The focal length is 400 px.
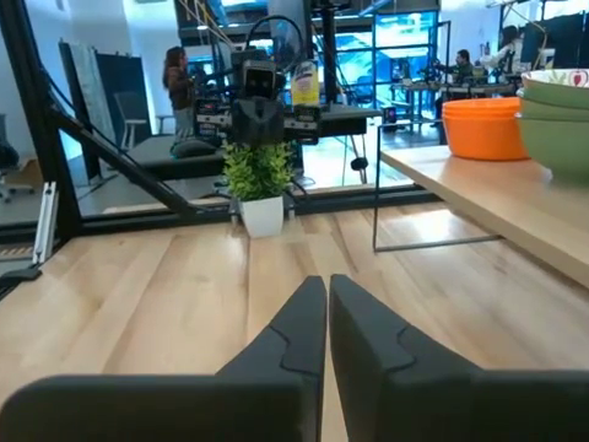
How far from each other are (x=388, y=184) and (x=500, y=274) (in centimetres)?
38.1

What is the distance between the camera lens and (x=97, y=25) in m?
3.900

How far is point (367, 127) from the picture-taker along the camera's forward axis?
113.7 centimetres

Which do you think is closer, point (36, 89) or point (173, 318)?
point (173, 318)

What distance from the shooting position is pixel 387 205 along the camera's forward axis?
77.3 centimetres

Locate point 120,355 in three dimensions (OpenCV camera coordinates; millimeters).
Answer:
(-173, 134, 391)

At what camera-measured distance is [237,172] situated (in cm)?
62.5

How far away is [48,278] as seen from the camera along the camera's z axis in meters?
0.574

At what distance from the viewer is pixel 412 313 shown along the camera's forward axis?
0.427 metres

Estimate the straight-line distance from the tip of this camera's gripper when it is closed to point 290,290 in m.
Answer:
0.391

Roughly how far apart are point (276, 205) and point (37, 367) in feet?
1.250

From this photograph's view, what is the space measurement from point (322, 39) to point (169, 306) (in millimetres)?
1195

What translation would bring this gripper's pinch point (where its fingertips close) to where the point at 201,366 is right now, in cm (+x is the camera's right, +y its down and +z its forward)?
(-9.6, 11.7, 26.1)

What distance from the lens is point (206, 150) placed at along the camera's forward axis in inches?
43.59

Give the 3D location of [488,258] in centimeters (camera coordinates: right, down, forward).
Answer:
(26.2, 5.1, 53.6)

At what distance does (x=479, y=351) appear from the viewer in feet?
1.189

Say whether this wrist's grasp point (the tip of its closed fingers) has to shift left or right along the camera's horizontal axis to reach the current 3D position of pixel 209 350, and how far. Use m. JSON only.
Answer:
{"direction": "left", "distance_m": 0.094}

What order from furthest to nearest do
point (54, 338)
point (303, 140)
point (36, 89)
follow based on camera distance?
point (36, 89) > point (303, 140) > point (54, 338)

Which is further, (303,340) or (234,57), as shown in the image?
(234,57)

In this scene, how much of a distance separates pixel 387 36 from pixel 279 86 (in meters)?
3.979

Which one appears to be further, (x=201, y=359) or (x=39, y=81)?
(x=39, y=81)

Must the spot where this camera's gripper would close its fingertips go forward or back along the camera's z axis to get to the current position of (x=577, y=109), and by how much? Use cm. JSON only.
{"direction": "forward", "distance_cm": 17.6}

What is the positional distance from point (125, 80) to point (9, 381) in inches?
164.32

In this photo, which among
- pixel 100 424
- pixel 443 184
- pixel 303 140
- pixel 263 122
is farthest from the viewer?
pixel 303 140

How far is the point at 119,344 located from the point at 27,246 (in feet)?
1.508

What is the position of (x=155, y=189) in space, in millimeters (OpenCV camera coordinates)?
(-258, -58, 734)

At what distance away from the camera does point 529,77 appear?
0.326m
